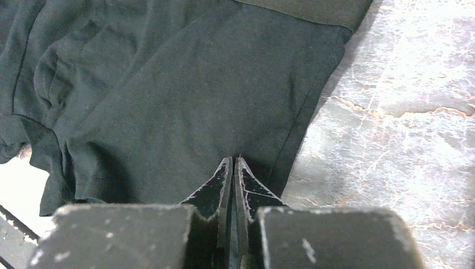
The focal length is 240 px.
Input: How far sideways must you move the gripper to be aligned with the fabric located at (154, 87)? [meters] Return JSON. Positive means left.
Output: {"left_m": 0.055}
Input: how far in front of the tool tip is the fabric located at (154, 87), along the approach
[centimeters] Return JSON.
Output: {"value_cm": 4.9}
